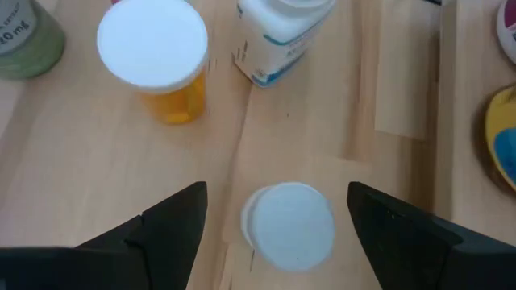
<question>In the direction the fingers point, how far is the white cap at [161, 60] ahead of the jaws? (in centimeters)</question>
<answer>Approx. 1.7 cm.</answer>
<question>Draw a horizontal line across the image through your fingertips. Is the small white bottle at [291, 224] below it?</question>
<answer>Yes.</answer>
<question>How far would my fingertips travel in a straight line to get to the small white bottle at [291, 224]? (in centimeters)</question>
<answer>The fingertips are 1.5 cm from the small white bottle at [291, 224].</answer>
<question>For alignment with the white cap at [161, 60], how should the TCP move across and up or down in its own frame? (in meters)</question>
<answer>The sideways and vertical offset from the gripper's axis to the white cap at [161, 60] is 0.049 m to the left and 0.051 m up.</answer>
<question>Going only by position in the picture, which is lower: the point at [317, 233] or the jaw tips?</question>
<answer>The point at [317, 233] is lower in the picture.</answer>
